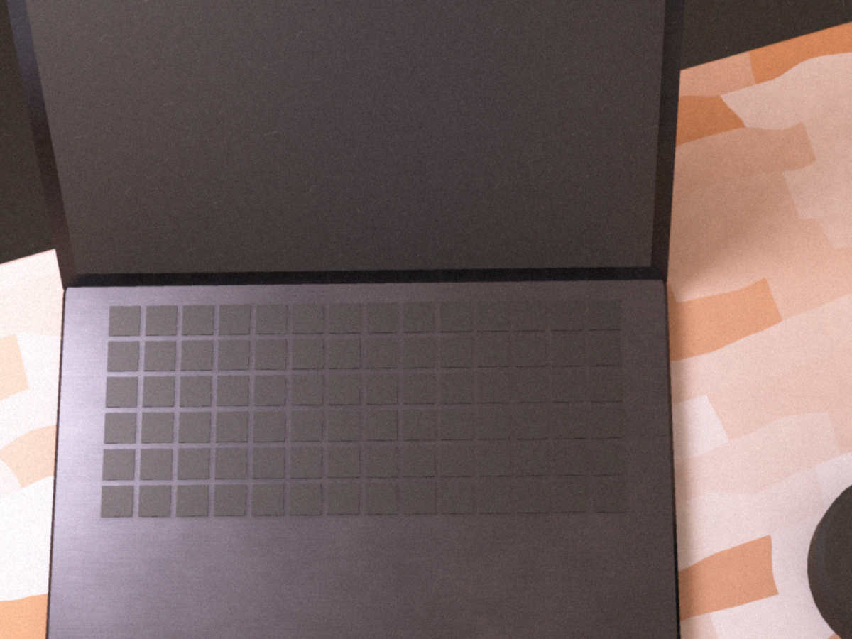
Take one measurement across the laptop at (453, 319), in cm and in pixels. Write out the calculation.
Actual size ≈ 31.3 cm
Edges: (62, 319), (668, 319)
Apparent size = 668 - 62 = 606 px
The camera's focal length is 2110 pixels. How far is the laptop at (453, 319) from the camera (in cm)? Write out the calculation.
Depth = focal length * actual size / apparent size = 2110 * 31.3 / 606 = 109.0 cm
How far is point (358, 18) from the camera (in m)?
0.982
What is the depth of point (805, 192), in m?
1.113
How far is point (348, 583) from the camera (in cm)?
104.7
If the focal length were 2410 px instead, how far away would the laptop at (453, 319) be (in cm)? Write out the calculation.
Depth = focal length * actual size / apparent size = 2410 * 31.3 / 606 = 124.5 cm
